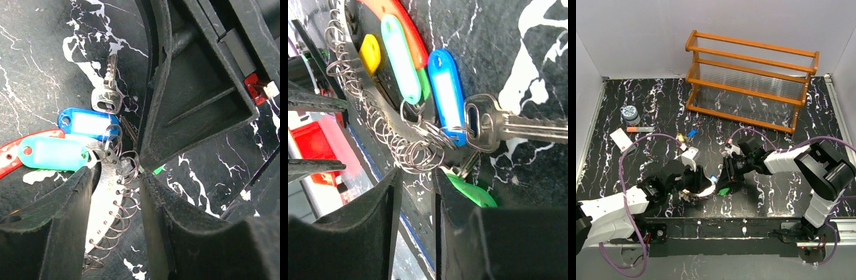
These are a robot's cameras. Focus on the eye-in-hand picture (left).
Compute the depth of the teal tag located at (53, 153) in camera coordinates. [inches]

Depth: 7 in.

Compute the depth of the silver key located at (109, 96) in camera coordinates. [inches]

Depth: 8 in.

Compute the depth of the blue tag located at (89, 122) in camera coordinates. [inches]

Depth: 8 in.

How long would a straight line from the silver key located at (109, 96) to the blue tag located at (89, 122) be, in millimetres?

My estimate is 31 mm.

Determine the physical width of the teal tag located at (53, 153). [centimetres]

I'd estimate 2 cm.

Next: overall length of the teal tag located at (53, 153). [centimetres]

It measures roughly 5 cm.

